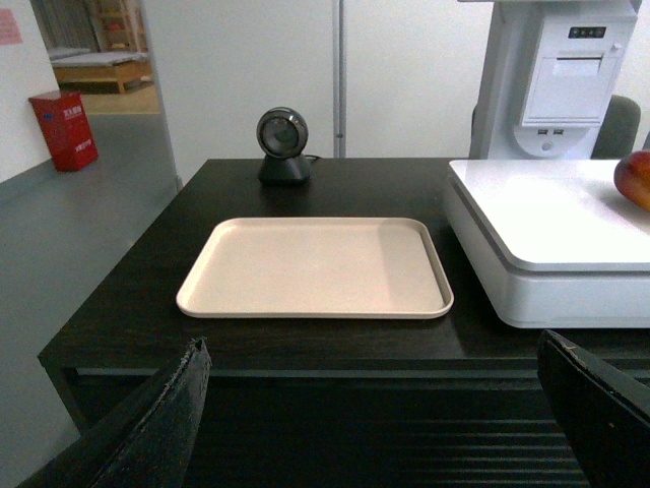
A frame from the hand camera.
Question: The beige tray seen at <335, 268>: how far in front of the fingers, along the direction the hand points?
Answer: 353 mm

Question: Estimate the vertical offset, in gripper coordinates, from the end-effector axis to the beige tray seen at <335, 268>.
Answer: down 205 mm

